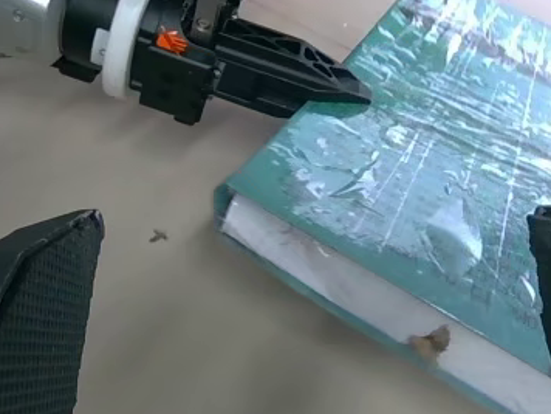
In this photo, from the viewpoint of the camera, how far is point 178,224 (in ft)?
0.911

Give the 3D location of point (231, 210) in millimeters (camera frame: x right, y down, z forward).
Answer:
(-17, 1, 234)

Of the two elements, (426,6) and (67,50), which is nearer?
(67,50)

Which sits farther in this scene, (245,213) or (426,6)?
(426,6)

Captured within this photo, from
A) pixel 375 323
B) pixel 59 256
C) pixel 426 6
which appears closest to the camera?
pixel 59 256

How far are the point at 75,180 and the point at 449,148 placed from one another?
171 millimetres

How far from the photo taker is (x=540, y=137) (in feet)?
0.960

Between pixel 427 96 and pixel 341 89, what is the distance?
0.050 m

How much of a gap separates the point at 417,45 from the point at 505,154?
0.270 ft

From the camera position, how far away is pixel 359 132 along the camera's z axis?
26.8cm

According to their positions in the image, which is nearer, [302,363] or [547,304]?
[547,304]

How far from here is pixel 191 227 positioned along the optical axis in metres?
0.279

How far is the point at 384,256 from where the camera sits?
0.731 feet

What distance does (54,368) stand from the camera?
8.0cm

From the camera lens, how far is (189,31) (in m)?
0.258

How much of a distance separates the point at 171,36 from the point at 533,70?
0.658 feet

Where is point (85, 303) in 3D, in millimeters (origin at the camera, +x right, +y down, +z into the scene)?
(-30, 15, 96)

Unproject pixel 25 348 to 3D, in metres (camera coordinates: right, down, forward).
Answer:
(-0.029, 0.017, 0.072)

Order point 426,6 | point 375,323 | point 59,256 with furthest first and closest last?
point 426,6, point 375,323, point 59,256

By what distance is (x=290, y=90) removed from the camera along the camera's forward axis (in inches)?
10.79

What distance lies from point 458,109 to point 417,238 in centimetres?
9.2

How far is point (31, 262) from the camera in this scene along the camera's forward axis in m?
0.075

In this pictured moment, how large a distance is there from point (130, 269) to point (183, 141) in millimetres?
81
